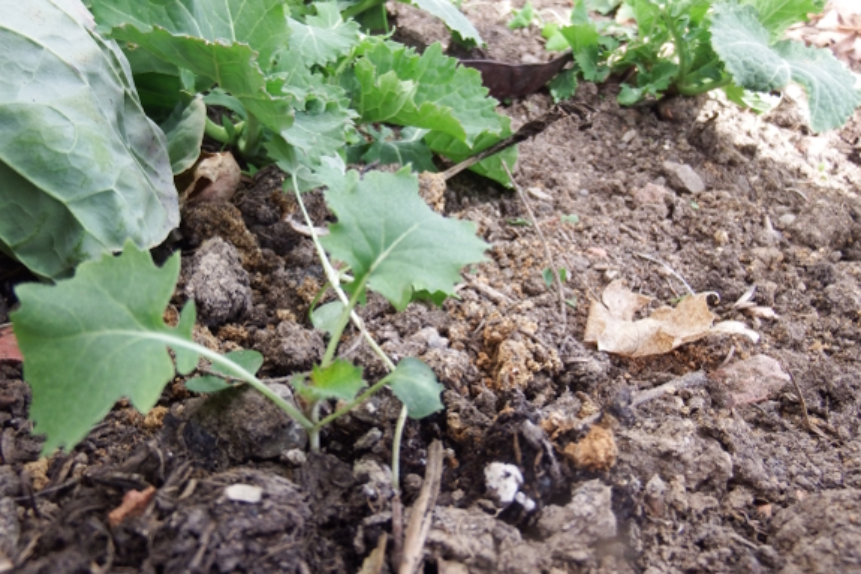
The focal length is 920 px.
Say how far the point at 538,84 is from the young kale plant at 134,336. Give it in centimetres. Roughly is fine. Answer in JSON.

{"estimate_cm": 29}

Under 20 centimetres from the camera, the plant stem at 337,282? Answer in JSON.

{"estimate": false}

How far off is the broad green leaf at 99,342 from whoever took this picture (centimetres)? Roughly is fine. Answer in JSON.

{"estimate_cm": 22}

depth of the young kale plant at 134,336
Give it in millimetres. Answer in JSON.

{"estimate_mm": 225}

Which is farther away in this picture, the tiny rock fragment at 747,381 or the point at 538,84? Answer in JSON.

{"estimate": "point at 538,84"}

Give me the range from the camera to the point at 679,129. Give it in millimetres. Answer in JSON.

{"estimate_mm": 444}

